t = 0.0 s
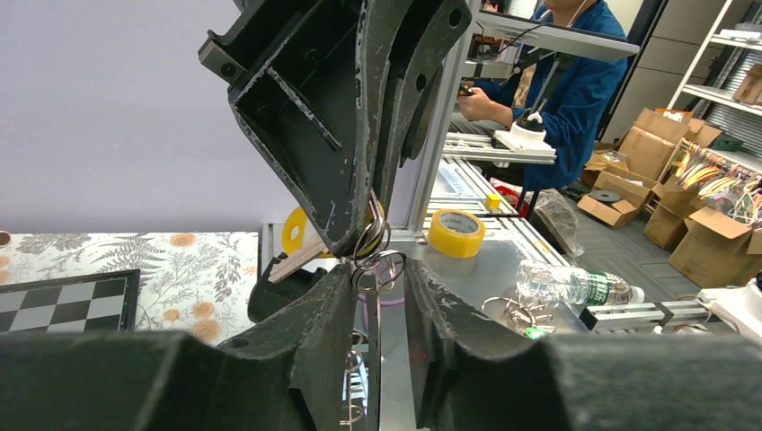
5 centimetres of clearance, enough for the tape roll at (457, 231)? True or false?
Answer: false
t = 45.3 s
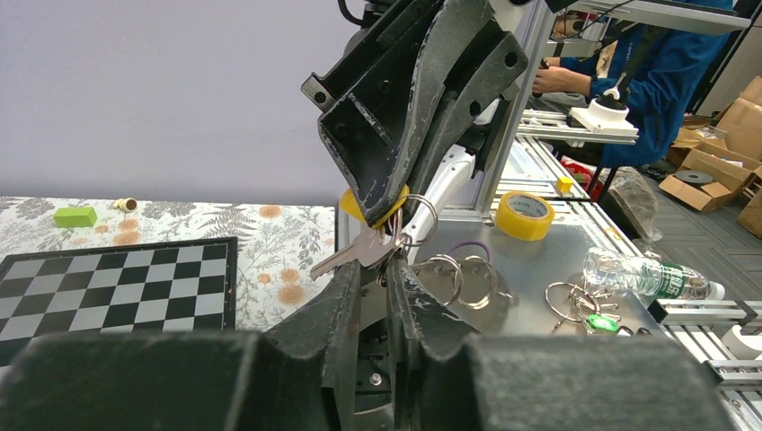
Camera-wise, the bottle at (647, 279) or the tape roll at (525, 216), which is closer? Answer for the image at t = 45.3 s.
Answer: bottle
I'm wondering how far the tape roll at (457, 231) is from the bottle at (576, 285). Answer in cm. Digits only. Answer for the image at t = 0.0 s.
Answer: 22.8
